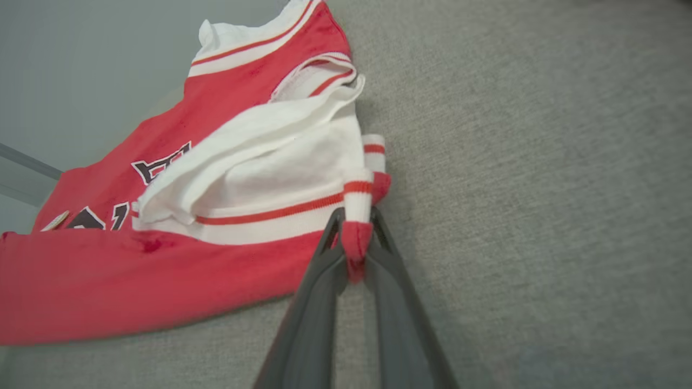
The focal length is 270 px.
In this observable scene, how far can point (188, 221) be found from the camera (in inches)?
5.43

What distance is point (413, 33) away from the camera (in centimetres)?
16.0

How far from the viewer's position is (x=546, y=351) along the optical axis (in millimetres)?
77

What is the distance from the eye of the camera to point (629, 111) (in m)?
0.091

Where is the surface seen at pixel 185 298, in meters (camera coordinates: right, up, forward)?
(-0.083, -0.055, 0.137)

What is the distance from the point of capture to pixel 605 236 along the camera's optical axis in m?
0.081

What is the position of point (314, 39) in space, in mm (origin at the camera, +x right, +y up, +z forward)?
(-22, 112, 192)

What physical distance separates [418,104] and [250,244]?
4.31 inches

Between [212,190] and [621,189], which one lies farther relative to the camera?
[212,190]

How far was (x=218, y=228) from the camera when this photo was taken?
0.450ft

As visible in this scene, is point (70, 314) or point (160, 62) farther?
point (160, 62)

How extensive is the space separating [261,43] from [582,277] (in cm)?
24.8

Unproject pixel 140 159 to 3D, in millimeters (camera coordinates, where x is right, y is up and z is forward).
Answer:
(-183, 30, 234)

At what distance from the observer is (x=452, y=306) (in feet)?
0.304

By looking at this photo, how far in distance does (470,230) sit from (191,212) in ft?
0.421

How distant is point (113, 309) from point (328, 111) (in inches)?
6.92

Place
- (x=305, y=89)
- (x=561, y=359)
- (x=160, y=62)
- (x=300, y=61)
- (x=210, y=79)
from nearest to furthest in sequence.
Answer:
(x=561, y=359), (x=305, y=89), (x=300, y=61), (x=210, y=79), (x=160, y=62)

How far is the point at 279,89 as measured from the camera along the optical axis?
159 mm

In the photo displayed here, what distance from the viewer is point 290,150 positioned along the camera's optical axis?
114 mm

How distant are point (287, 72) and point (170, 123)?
0.124 metres

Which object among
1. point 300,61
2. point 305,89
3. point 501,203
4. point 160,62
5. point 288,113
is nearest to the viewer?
point 501,203

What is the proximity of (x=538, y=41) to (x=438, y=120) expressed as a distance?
0.191 feet
